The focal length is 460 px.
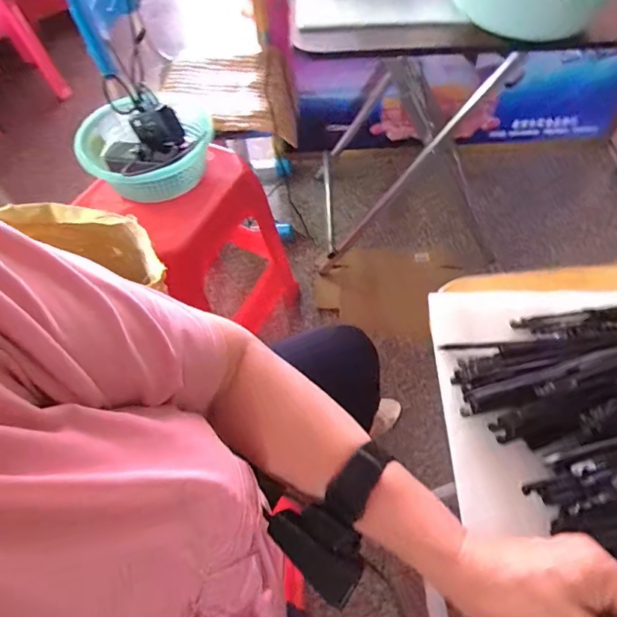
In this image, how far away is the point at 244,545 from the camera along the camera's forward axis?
0.256m

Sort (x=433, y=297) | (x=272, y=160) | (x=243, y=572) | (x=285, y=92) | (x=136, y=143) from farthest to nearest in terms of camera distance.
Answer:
(x=272, y=160), (x=285, y=92), (x=136, y=143), (x=433, y=297), (x=243, y=572)

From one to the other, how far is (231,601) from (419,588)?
0.823 metres

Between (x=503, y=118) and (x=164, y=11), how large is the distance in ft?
5.312

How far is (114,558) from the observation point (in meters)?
0.195

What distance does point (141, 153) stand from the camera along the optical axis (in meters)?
0.894

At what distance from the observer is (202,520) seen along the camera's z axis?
23.4 centimetres

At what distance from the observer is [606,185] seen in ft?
4.645

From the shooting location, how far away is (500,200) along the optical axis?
1.515 meters

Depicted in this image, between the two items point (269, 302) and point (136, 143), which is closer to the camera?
point (136, 143)

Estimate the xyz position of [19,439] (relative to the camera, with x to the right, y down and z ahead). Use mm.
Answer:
(-112, 51, 181)

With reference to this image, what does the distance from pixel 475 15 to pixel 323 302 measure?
2.466ft

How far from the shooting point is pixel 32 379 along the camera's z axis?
0.202m

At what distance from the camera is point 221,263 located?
4.492 feet

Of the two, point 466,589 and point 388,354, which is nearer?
point 466,589

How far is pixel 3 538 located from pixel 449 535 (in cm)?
23.5

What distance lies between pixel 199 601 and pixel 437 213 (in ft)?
4.571

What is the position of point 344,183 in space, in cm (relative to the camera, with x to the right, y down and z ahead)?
(12.8, -43.8, 163.0)

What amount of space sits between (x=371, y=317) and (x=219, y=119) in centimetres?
62.9

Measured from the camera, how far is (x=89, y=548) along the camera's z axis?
18.8 cm

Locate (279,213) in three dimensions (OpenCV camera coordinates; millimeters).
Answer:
(-92, -304, 1488)

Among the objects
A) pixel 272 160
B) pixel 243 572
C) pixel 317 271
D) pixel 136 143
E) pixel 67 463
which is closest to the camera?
pixel 67 463

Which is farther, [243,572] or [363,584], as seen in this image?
[363,584]
